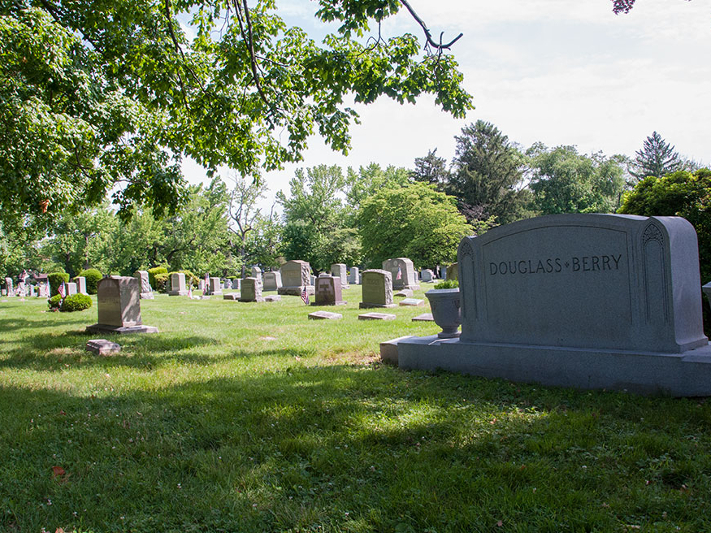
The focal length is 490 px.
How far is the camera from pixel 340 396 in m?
5.17

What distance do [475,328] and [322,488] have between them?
3.48 meters

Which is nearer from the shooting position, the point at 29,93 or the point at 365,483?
the point at 365,483

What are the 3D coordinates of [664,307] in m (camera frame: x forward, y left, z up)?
(4.66, -2.94, -0.39)

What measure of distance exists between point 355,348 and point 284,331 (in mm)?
3291

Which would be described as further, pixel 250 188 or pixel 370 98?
pixel 250 188

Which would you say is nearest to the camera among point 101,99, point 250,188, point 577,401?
point 577,401

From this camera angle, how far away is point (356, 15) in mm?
6286

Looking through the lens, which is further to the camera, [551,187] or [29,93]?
[551,187]

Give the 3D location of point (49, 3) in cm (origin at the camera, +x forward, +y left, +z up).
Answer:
(924, 567, 487)

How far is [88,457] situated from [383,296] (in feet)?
44.5

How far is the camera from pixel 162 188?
387 inches

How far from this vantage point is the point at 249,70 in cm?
940

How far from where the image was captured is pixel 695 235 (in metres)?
5.05

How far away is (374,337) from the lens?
370 inches

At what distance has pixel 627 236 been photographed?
4892 millimetres

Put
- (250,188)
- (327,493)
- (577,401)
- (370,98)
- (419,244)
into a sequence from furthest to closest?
(250,188), (419,244), (370,98), (577,401), (327,493)

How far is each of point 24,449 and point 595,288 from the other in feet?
17.9

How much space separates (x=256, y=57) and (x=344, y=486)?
7.39m

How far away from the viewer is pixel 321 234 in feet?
176

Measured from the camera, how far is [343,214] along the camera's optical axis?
57182mm

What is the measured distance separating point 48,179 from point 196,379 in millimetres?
4616

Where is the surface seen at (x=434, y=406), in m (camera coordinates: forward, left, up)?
(4.68, -0.75, -1.33)
